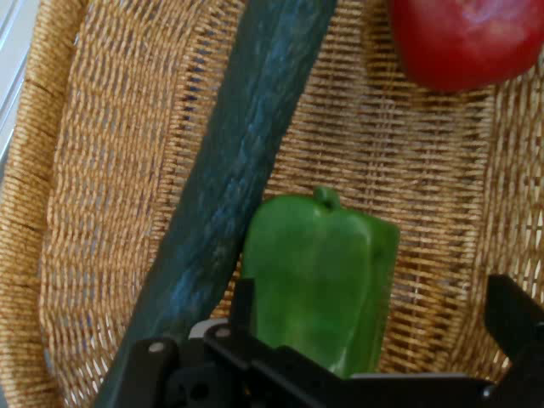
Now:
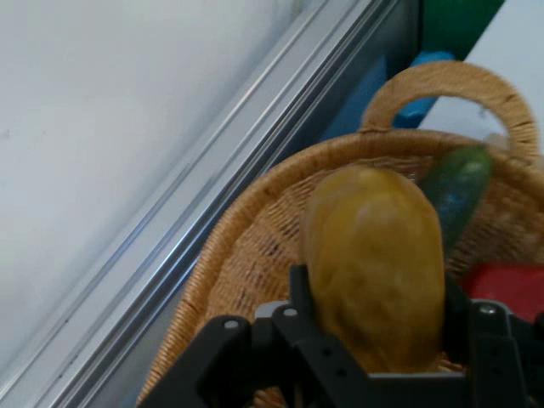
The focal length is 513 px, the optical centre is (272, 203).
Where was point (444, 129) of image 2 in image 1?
out of view
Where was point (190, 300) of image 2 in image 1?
[40, 79]
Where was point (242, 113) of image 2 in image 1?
out of view
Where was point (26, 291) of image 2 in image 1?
out of view
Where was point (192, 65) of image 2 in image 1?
out of view
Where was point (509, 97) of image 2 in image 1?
out of view
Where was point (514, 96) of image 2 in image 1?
out of view
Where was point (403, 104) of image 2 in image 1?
out of view
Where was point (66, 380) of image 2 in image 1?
out of view
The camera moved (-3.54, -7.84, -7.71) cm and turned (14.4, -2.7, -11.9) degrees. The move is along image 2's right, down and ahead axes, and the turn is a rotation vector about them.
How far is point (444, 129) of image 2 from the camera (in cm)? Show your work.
Same point in image 1: out of view, so can't triangulate
Estimated depth: about 45.4 cm
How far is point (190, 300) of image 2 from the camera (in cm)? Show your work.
Same point in image 1: (40, 79)
Lens distortion: small
Corrected for the turn = (40, 79) rotated by (-14.4, 2.7, 11.9) degrees = (92, 171)
Shift in y = 171 - 300 = -129 px
Pixels from centre = 171 - 203 = -32 px
Depth = (focal length * move down - pixels from centre * move ahead) / shift = (513 * (-7.84) - (-32) * (-7.71)) / (-129) = (-4021.92 - 246.72) / (-129) = -4268.64 / (-129) = 33.1 cm
